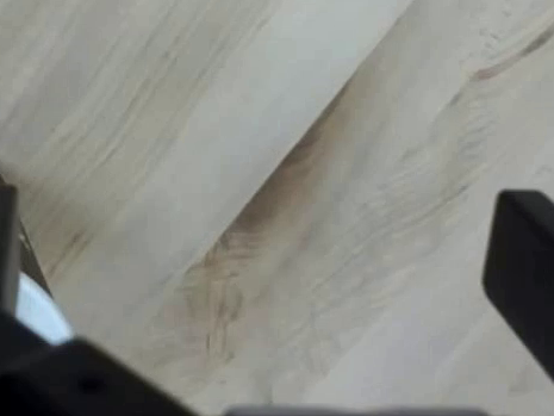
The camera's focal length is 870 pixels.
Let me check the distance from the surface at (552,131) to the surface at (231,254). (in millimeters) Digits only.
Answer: 142
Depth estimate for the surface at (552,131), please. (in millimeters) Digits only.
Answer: 392
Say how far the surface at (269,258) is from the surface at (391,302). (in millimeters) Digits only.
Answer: 63
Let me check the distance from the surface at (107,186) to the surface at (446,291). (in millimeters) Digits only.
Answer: 162
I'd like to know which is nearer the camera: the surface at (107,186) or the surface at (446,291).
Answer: surface at (107,186)
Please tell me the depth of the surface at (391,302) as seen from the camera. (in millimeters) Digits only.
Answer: 404
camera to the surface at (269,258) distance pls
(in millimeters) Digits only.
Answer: 374
